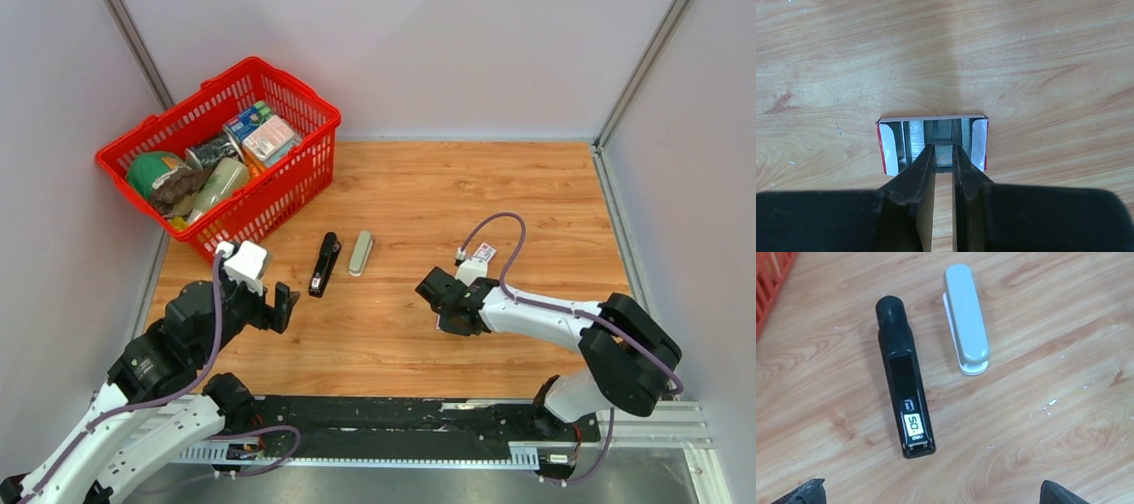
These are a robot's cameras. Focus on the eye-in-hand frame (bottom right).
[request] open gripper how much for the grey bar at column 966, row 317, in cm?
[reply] About 3 centimeters.
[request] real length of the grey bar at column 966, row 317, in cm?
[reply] About 11 centimeters.
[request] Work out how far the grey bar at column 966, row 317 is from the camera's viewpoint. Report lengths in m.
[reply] About 0.40 meters.
